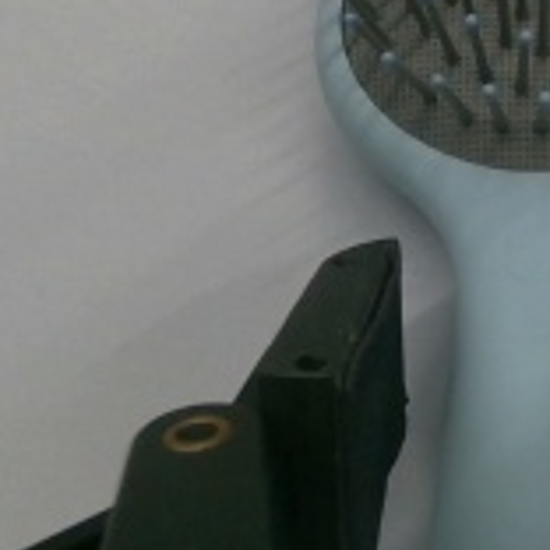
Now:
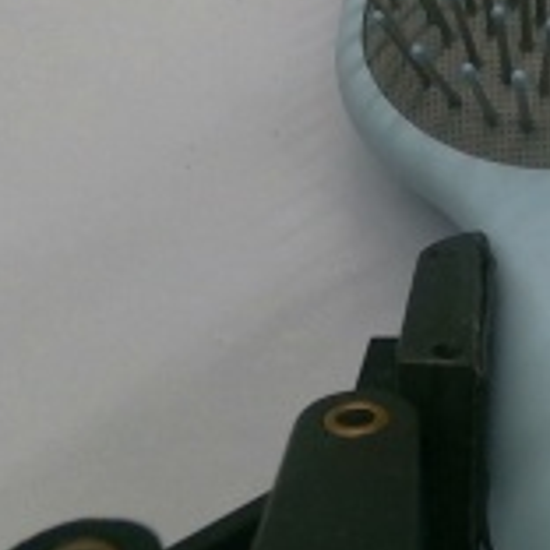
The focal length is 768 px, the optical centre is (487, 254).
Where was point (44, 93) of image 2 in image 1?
[135, 197]
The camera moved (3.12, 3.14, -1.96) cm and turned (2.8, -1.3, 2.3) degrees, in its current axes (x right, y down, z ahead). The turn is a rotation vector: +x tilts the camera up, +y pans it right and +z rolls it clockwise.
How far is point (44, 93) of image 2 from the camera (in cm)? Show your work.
In image 1: (135, 197)
Lens distortion: small
Without the rotation = (135, 197) rotated by (-2.8, 1.3, -2.3) degrees = (155, 249)
Disparity in y = 249 − 93 = 156 px
Pixels from centre = 249 − 254 = -5 px
Depth = (focal length × move down − pixels from centre × move ahead) ÷ disparity = (768 × 3.14 − (-5) × (-1.96)) ÷ 156 = (2411.52 − 9.8) ÷ 156 = 2401.72 ÷ 156 = 15.4 cm
